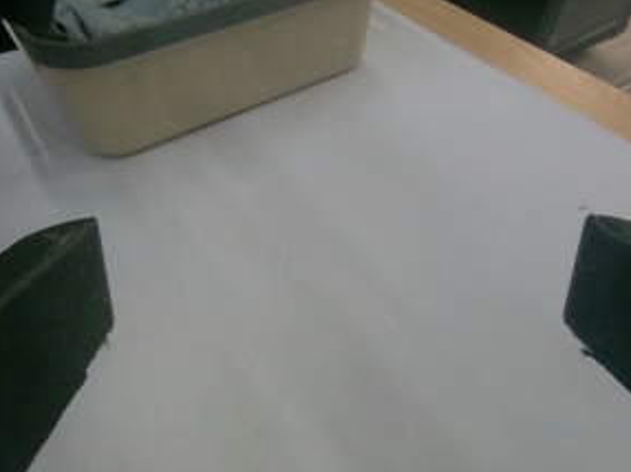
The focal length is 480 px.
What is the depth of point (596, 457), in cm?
21.6
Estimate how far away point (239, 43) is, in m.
0.327
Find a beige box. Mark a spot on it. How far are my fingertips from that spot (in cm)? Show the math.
Where the fingertips would meet: pixel (341, 272), depth ~ 11.2 cm
Beige box: pixel (144, 84), depth ~ 30.6 cm
Ahead = object depth - fingertip depth = 30.6 - 11.2 = 19.4 cm
Right of the fingertips ~ -11.1 cm
Down from the fingertips ~ -10.9 cm
Straight-line distance = sqrt(ahead**2 + right**2 + down**2) = sqrt(19.4**2 + (-11.1)**2 + (-10.9)**2) = 24.9 cm
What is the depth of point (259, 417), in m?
0.225
